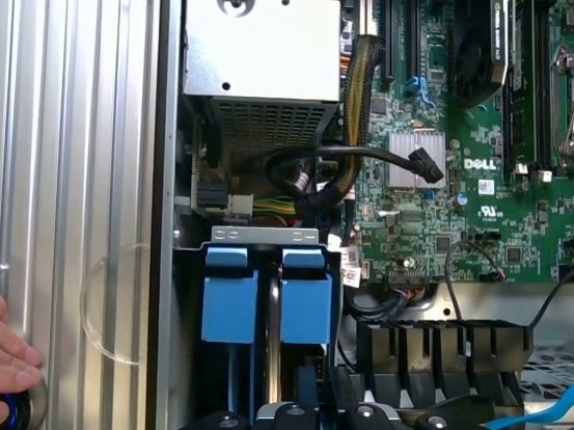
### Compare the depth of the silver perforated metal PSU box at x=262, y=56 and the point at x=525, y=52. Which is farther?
The point at x=525, y=52

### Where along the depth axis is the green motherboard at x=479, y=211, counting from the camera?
31.8 centimetres

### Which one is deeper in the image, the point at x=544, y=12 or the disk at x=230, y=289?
The point at x=544, y=12

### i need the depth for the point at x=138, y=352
31.6 centimetres

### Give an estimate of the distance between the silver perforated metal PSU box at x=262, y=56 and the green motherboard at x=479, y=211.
23.0 centimetres

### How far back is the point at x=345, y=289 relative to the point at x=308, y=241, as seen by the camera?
13.9 centimetres

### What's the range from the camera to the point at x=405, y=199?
31.4 centimetres

